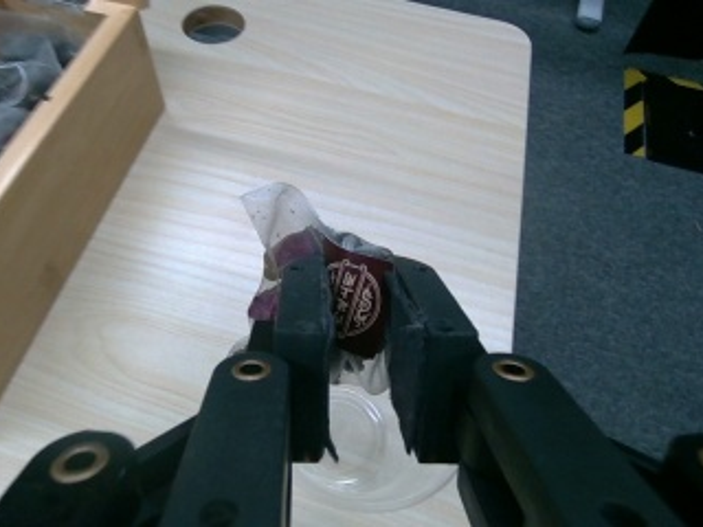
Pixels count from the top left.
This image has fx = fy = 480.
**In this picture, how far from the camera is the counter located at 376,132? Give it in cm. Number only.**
33.0

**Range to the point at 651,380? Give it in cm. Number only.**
94.5

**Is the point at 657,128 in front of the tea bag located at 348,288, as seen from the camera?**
no

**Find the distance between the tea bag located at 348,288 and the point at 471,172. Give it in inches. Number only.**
9.5

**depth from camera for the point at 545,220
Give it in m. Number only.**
1.102

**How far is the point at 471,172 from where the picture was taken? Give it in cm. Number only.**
32.3

